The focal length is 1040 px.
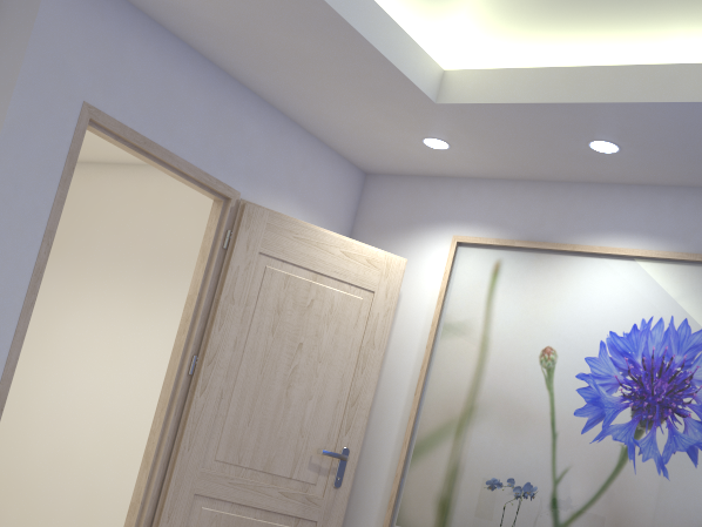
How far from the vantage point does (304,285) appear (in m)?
4.77

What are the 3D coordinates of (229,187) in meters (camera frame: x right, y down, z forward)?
(-0.54, -0.33, 4.66)

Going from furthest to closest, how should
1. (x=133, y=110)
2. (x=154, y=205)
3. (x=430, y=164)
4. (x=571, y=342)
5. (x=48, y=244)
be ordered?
(x=154, y=205) > (x=430, y=164) > (x=571, y=342) > (x=133, y=110) > (x=48, y=244)

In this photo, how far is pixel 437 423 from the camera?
15.7ft

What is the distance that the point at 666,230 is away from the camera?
450 centimetres

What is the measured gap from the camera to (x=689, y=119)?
152 inches

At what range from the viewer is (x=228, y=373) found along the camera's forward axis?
15.0ft

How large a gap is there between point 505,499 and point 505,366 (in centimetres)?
60

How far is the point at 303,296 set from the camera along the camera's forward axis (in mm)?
4766

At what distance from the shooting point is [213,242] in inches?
183

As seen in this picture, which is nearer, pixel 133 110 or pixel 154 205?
pixel 133 110

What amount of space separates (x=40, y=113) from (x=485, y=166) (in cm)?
206

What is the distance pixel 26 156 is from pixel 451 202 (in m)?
2.14

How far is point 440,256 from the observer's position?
509cm

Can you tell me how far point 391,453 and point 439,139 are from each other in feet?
4.87

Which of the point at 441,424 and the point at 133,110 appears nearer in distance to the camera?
the point at 133,110

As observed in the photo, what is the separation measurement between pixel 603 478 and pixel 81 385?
3.27 m

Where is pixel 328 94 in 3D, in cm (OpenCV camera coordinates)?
(-10, -72, 454)

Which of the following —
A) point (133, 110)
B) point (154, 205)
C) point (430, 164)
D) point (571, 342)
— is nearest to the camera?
point (133, 110)

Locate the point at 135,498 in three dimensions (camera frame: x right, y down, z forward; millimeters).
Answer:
(-925, 1007, 4422)

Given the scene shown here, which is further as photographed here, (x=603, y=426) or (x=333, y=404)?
(x=333, y=404)

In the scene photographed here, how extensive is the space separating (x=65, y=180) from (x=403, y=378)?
189cm

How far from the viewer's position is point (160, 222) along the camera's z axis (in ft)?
20.5
